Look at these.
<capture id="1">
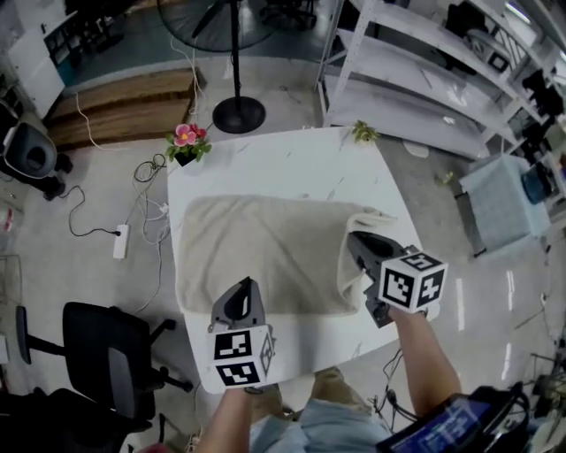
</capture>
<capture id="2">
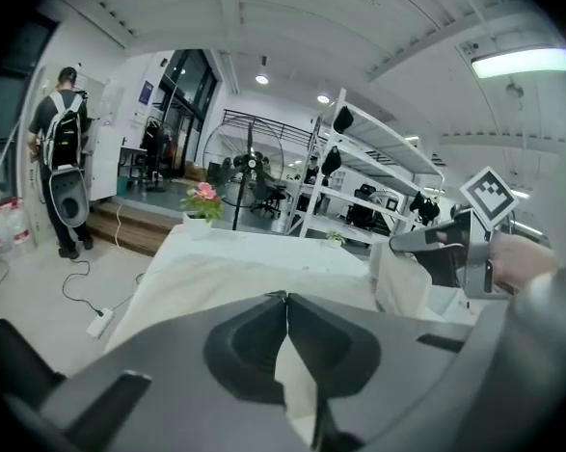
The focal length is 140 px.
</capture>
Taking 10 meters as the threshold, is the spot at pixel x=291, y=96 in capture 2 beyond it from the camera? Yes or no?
no
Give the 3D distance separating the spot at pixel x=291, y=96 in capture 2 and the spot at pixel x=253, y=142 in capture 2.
6.6 meters
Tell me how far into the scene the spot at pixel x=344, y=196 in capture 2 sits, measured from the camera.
1.3 meters
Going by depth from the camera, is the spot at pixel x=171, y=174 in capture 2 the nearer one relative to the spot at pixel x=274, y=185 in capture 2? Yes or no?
no
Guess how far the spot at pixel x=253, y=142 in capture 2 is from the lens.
1.1 meters
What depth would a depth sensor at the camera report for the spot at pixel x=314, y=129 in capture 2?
1.6 meters
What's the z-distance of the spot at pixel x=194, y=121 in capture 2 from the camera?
4.2 meters
